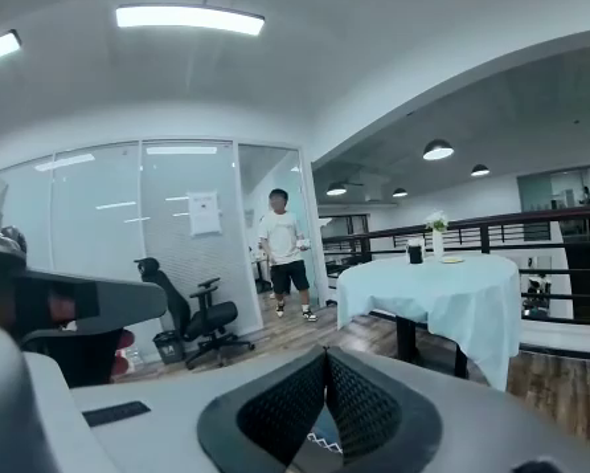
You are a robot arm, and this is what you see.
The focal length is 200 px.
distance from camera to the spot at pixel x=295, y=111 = 2.76 m
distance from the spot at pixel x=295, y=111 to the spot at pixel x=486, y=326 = 3.24 m
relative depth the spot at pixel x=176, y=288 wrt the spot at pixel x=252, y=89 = -0.50 m
